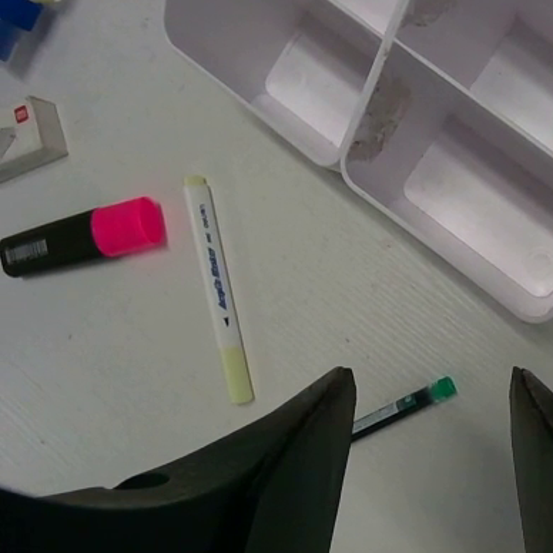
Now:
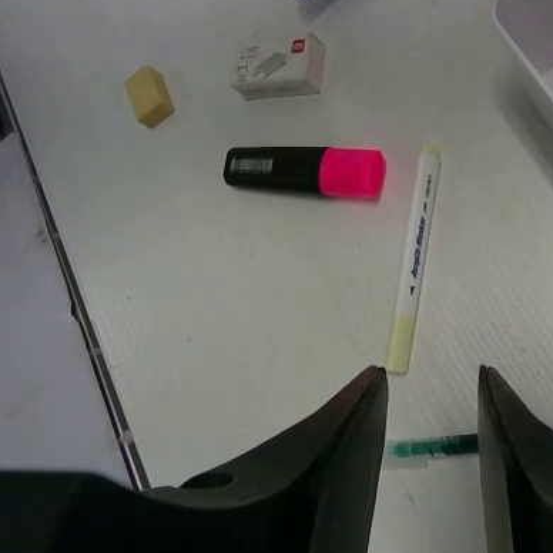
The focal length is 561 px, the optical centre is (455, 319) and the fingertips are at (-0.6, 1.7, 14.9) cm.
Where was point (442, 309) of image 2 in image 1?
[264, 329]
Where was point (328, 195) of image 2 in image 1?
[114, 256]
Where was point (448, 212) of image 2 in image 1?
[234, 233]
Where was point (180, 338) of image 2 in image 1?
[32, 443]
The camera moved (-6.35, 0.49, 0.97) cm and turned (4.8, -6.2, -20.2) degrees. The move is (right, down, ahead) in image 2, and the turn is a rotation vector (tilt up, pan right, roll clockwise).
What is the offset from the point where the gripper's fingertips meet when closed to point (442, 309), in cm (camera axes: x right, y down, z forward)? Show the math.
In image 1: (264, 329)
Lens distortion: small
Corrected for the turn = (264, 329) rotated by (-4.8, 6.2, 20.2) degrees = (328, 320)
Shift in x = 328 − 442 = -114 px
Pixels from centre = 328 − 455 = -127 px
Depth = (focal length × move right − pixels from centre × move ahead) / shift = (561 × (-6.35) − (-127) × 0.97) / (-114) = (-3562.35 − (-123.19)) / (-114) = -3439.16 / (-114) = 30.2 cm
Right of the camera = (x − centre x) × depth / focal length = (442 − 455) × 30.2 / 561 = -0.7 cm
Down from the camera = (y − centre y) × depth / focal length = (309 − 319) × 30.2 / 561 = -0.5 cm
From the fingertips = (right, down, depth) − fingertips = (-0.7, -0.5, 30.2) − (-0.6, 1.7, 14.9) = (-0.1, -2.2, 15.3) cm
Would the fingertips close on that exact spot? no
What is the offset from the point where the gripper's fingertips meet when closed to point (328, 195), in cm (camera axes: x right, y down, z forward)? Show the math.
In image 1: (114, 256)
Lens distortion: small
Corrected for the turn = (114, 256) rotated by (-4.8, 6.2, 20.2) degrees = (226, 209)
Shift in x = 226 − 328 = -102 px
Pixels from centre = 226 − 455 = -229 px
Depth = (focal length × move right − pixels from centre × move ahead) / shift = (561 × (-6.35) − (-229) × 0.97) / (-102) = (-3562.35 − (-222.13)) / (-102) = -3340.22 / (-102) = 32.7 cm
Right of the camera = (x − centre x) × depth / focal length = (328 − 455) × 32.7 / 561 = -7.4 cm
Down from the camera = (y − centre y) × depth / focal length = (195 − 319) × 32.7 / 561 = -7.2 cm
From the fingertips = (right, down, depth) − fingertips = (-7.4, -7.2, 32.7) − (-0.6, 1.7, 14.9) = (-6.8, -8.9, 17.8) cm
Would the fingertips close on that exact spot? no
